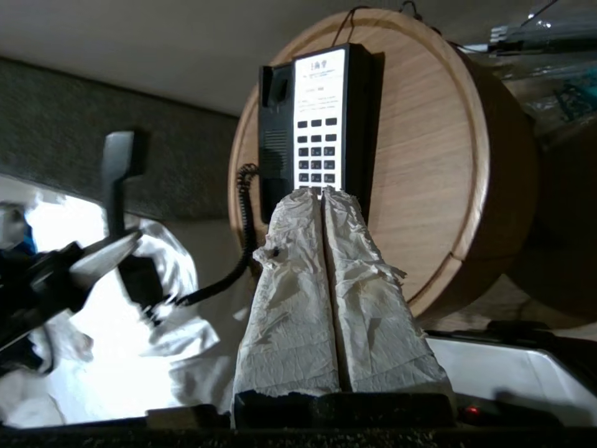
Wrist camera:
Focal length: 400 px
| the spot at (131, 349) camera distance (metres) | 0.832 |
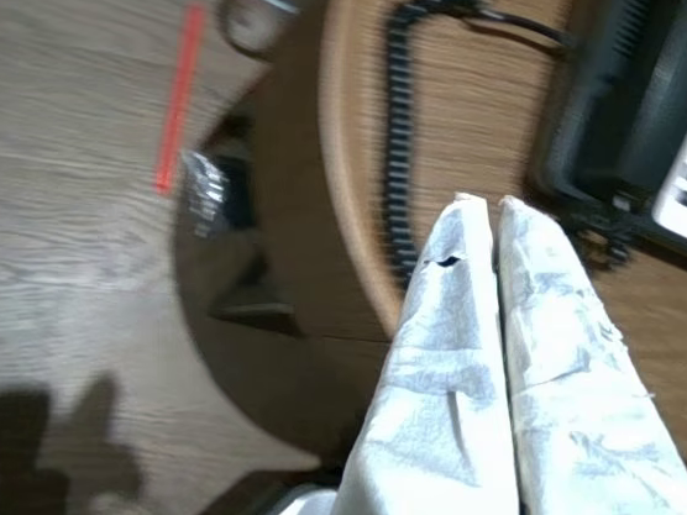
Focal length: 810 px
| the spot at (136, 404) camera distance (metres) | 0.938 |
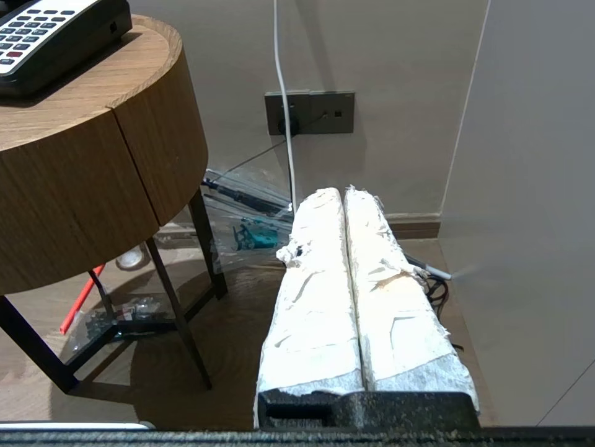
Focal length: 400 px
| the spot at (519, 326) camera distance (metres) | 0.583 |
